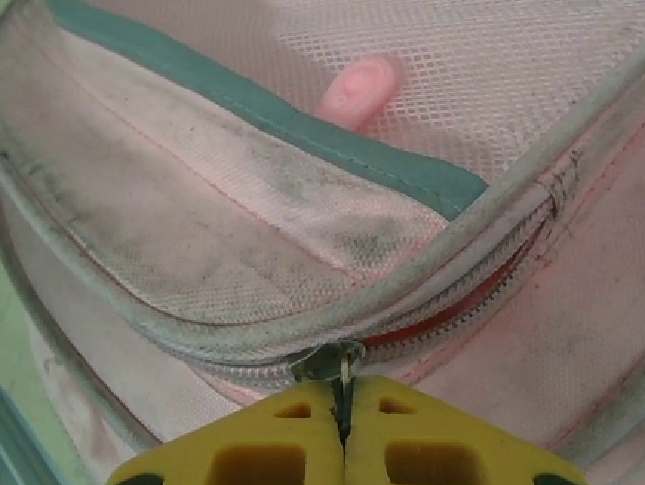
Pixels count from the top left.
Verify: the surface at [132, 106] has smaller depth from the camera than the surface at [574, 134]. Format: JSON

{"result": false}

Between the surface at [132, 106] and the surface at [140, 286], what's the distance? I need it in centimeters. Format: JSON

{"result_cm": 5.4}

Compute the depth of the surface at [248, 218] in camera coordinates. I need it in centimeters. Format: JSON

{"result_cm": 11.7}

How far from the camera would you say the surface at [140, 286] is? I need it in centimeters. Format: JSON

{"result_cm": 11.4}

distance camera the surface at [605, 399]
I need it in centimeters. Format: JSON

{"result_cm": 11.9}

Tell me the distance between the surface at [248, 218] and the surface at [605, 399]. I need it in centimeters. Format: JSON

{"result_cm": 8.1}

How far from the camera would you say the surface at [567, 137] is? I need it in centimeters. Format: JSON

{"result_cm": 10.2}

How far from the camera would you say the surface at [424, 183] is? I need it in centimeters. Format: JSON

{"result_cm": 10.2}

